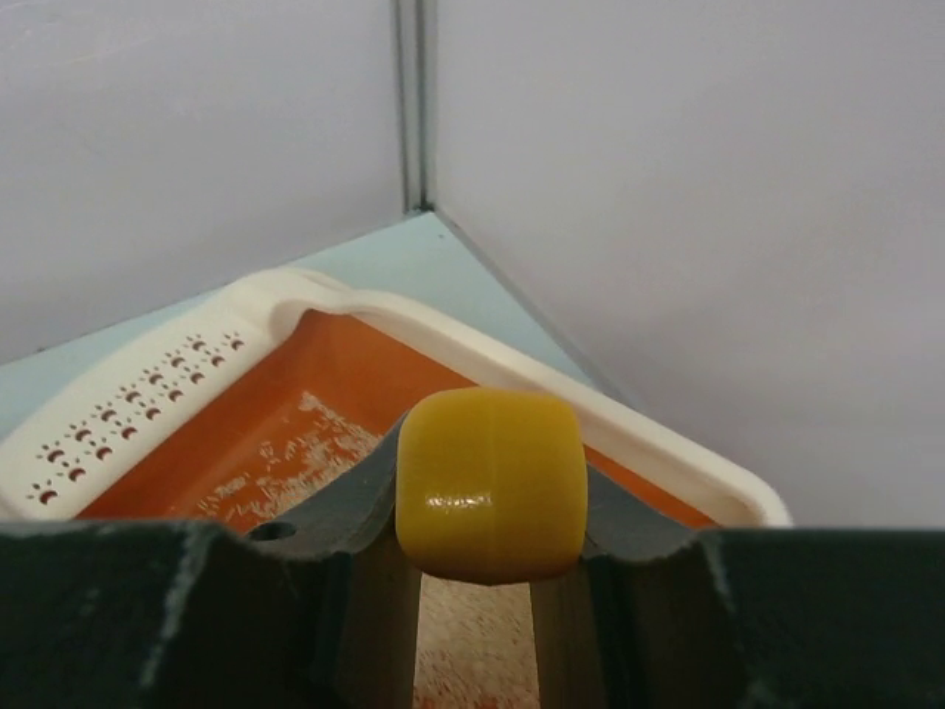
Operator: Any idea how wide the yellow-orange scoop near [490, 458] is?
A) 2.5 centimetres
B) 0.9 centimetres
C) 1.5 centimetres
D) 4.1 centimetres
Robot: A
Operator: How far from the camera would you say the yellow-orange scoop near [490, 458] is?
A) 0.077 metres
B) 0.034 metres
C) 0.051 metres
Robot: A
